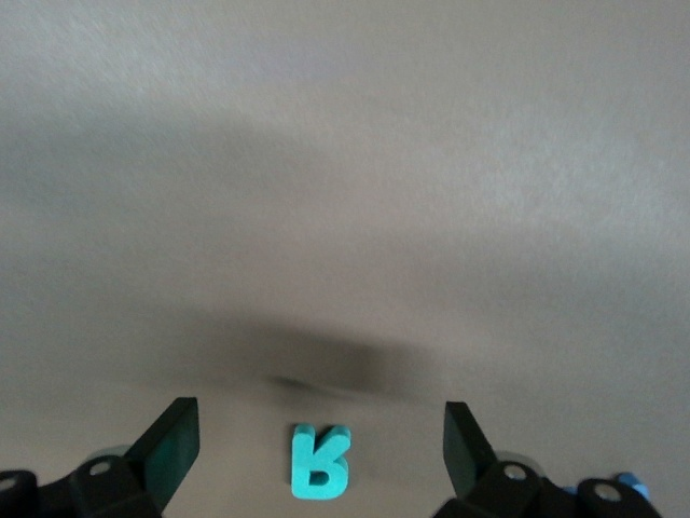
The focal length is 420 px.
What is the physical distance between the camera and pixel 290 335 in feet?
0.59

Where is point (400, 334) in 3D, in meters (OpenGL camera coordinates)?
(0.022, -0.030, -0.179)

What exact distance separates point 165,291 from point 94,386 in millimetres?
57

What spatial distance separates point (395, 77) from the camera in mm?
156

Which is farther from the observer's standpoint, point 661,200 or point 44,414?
point 44,414

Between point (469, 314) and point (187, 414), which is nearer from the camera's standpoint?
point (187, 414)

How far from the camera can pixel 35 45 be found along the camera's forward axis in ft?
0.51

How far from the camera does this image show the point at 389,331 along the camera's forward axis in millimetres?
179

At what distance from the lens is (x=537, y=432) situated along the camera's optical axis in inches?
7.48

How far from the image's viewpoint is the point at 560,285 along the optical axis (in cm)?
17.5

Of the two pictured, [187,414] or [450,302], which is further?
[450,302]

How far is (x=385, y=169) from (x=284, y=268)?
0.187ft

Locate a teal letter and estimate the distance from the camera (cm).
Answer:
(319, 461), 18.3 cm

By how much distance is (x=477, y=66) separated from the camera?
15.5cm

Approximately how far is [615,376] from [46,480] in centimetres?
26.5

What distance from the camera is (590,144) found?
162 mm

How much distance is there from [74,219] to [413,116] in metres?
0.14

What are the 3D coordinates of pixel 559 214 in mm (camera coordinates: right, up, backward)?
(85, 20, -168)
